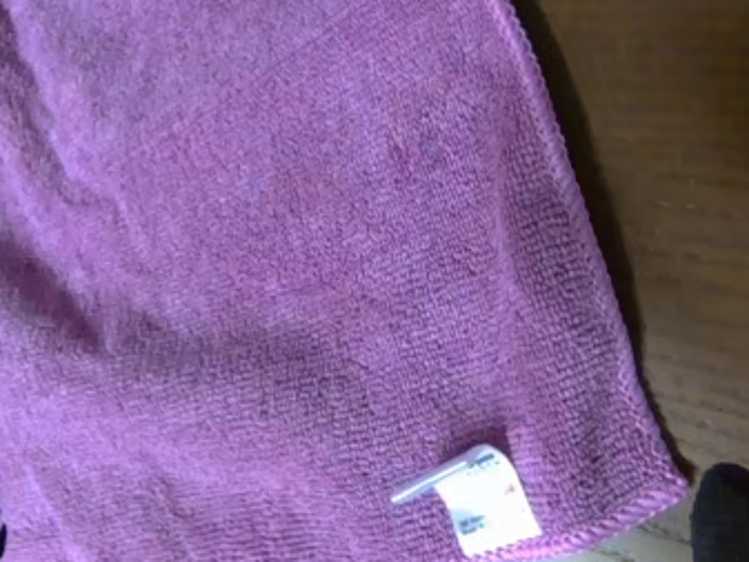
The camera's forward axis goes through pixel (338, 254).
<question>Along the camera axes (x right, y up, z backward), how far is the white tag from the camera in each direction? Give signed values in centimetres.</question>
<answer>(3.1, -5.2, -16.5)</answer>
